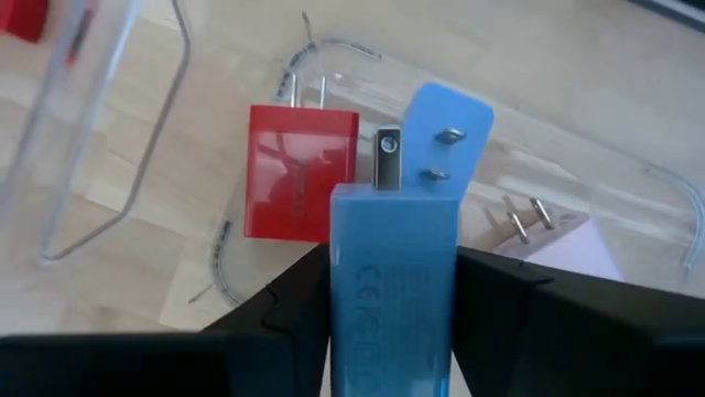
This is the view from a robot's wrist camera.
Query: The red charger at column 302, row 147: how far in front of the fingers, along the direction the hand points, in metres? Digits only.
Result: 0.048
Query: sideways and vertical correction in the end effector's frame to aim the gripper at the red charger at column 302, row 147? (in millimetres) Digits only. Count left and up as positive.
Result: (30, 23)
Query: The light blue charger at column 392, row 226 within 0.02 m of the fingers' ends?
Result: No.
